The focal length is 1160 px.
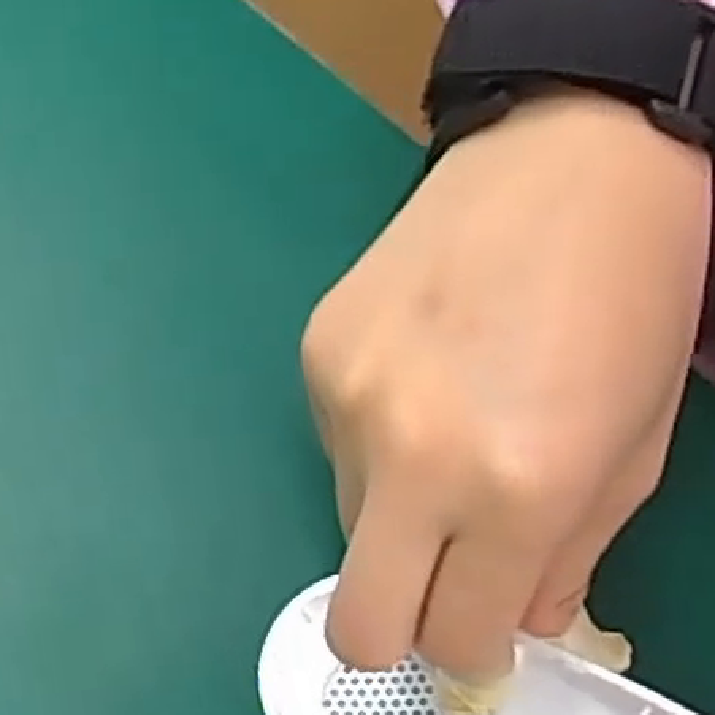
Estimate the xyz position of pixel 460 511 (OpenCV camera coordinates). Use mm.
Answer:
(19, 29, 223)

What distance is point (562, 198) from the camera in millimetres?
244

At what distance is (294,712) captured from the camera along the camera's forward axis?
27.5 cm

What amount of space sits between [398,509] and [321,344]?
0.04m

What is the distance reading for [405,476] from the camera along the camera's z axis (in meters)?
0.22

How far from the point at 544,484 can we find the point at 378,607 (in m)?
0.05

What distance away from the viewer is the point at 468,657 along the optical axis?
0.807ft

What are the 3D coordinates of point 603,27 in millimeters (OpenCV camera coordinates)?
(47, -63, 252)

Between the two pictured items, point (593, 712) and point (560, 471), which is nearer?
point (560, 471)

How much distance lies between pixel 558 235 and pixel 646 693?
10.5 centimetres

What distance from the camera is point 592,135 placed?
0.819 feet

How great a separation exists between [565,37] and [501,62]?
0.51 inches

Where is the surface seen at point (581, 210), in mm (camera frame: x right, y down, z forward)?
(42, -27, 243)

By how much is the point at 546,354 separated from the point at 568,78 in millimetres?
59

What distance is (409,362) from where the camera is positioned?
0.23 m

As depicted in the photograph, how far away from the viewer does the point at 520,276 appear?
0.24 m

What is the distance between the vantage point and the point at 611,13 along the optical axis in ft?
0.83

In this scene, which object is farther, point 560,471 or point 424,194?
point 424,194

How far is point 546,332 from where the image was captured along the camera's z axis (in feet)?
0.75
